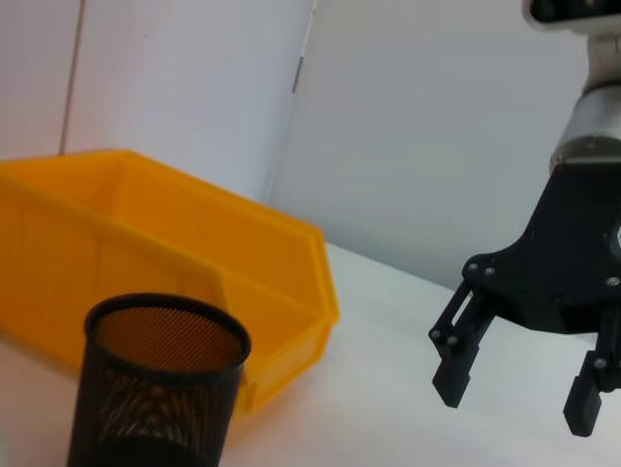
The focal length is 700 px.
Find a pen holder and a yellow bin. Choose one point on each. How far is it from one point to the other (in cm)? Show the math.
Pen holder: pixel (165, 355), depth ≈ 40.5 cm
Yellow bin: pixel (98, 225), depth ≈ 42.8 cm
Difference in the image plane ≈ 8.9 cm
Depth difference = 42.8 - 40.5 = 2.3 cm
Straight-line distance = sqrt(difference in the image plane^2 + depth difference^2) = sqrt(8.9^2 + 2.3^2) = 9.2 cm
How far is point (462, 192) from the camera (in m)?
0.836
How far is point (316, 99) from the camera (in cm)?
84.9
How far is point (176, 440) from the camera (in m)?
0.347
